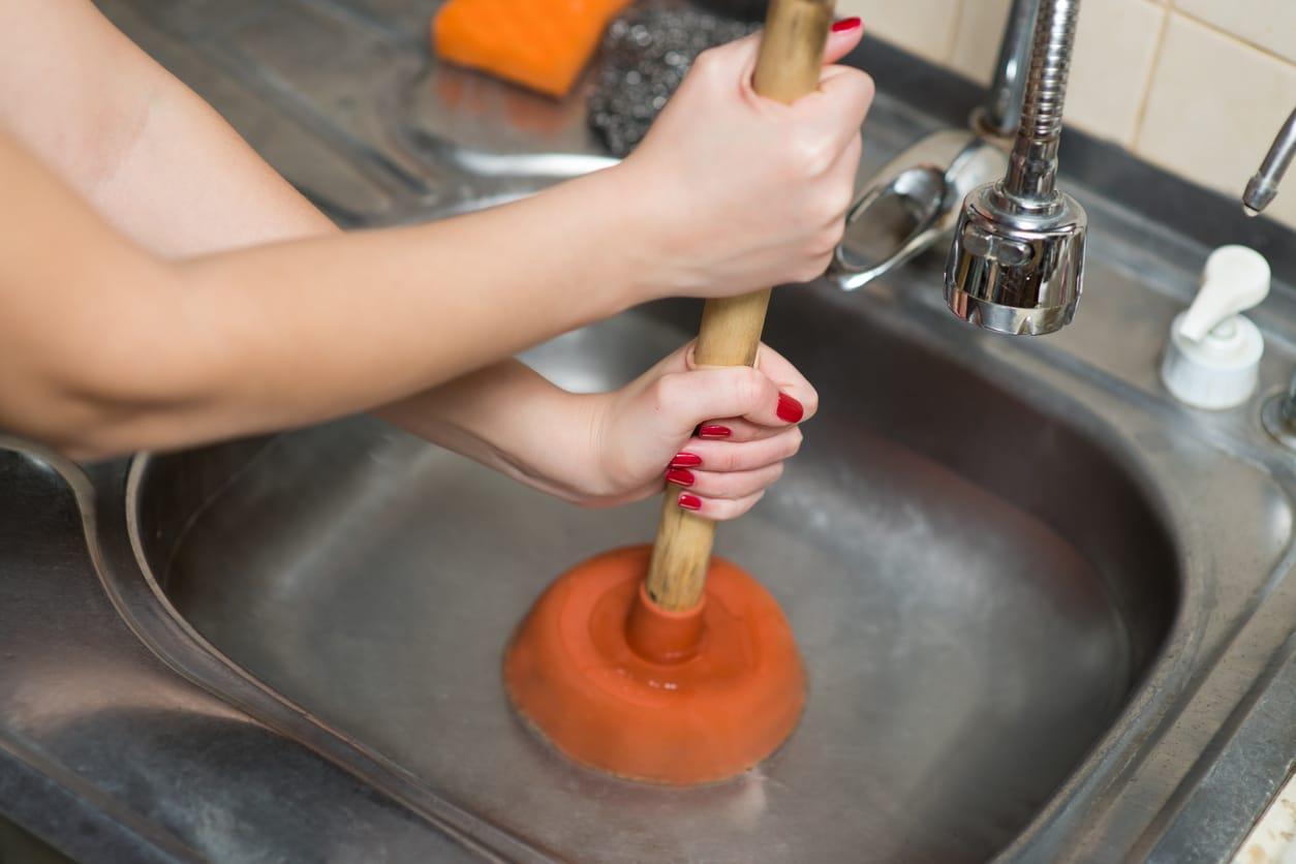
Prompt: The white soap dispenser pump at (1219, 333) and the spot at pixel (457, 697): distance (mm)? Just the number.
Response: 355

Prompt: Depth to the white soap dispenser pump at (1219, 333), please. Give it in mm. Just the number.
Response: 919

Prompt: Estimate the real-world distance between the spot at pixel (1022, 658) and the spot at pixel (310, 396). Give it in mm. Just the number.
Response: 395

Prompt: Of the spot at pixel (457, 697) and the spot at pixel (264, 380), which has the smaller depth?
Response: spot at pixel (264, 380)

